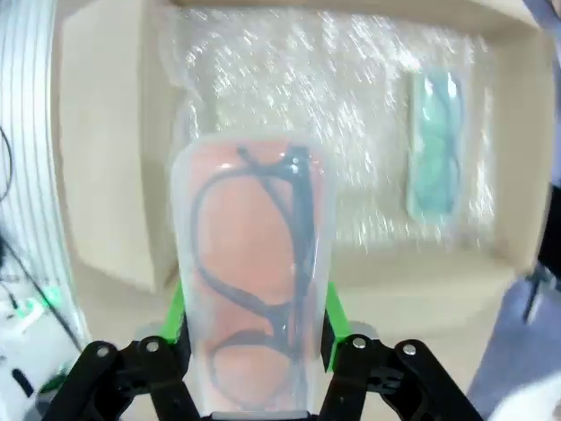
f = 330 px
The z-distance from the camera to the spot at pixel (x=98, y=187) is 24.1 cm.
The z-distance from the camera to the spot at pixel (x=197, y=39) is 28.2 cm.
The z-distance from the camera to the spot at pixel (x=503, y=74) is 28.0 cm.
